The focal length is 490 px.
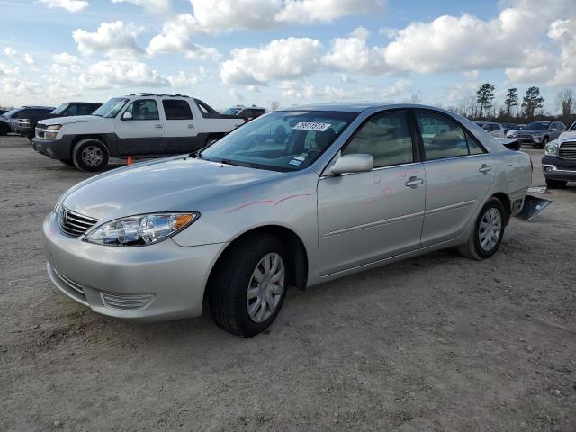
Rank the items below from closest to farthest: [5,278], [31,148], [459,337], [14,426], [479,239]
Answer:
1. [14,426]
2. [459,337]
3. [5,278]
4. [479,239]
5. [31,148]

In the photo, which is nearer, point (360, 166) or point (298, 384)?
point (298, 384)

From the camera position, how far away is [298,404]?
8.72ft

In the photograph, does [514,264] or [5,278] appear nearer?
[5,278]

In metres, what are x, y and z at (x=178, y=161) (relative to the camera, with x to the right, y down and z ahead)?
(-0.95, -0.47, 4.28)

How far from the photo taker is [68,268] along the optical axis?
312 centimetres

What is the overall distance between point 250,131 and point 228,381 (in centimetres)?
246

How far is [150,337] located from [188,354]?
1.18 feet

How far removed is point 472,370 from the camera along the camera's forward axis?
3039 millimetres

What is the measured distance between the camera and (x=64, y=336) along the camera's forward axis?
10.9 feet

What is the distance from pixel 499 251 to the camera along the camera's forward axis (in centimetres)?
561

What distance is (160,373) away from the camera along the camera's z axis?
295 cm

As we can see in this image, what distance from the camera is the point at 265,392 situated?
109 inches

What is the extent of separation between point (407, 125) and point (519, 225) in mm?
3436

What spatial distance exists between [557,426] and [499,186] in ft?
10.1

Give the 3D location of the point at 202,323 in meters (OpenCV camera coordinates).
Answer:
(-0.62, 0.78, 3.57)

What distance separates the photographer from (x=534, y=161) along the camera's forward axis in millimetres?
19375

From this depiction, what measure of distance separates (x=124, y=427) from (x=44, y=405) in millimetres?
498

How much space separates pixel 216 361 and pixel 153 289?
0.61 metres

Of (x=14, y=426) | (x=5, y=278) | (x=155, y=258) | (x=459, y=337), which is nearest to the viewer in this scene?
(x=14, y=426)

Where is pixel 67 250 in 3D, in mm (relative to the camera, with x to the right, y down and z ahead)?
(-1389, 219, 3107)

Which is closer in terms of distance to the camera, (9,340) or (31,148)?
(9,340)

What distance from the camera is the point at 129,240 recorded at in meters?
2.94
